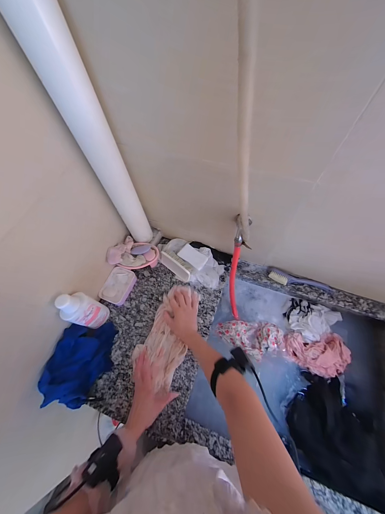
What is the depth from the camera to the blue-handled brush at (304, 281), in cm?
69.2
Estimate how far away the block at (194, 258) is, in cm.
75.7
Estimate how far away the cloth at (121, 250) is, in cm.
69.5
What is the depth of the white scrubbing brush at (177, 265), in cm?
72.3
